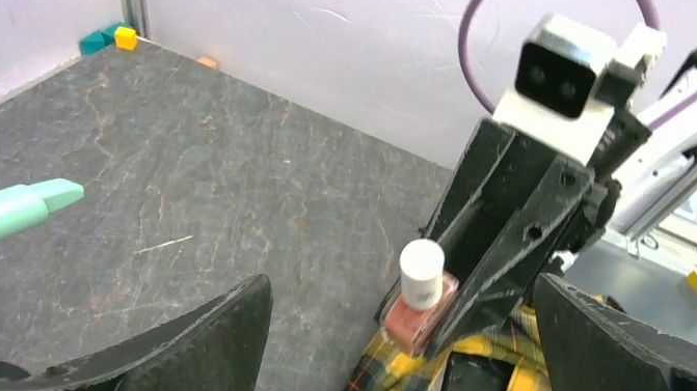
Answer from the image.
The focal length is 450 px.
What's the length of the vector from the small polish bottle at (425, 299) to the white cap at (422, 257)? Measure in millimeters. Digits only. 23
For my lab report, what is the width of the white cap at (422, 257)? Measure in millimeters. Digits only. 15
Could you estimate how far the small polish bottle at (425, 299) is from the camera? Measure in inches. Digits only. 7.0
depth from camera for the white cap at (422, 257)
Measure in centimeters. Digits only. 16.2
